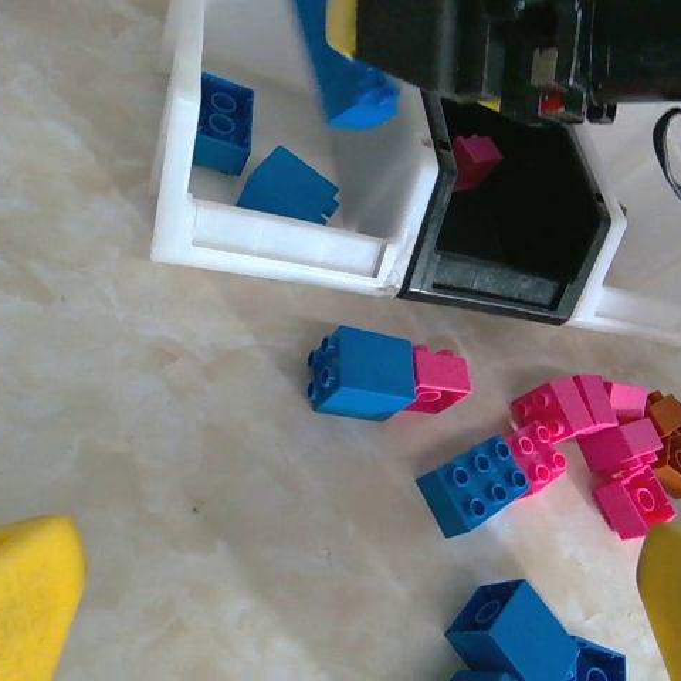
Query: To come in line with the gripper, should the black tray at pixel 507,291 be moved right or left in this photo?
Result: left
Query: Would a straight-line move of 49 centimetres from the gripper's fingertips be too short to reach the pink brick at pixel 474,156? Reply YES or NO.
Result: NO
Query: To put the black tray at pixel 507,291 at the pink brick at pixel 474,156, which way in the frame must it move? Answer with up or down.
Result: up
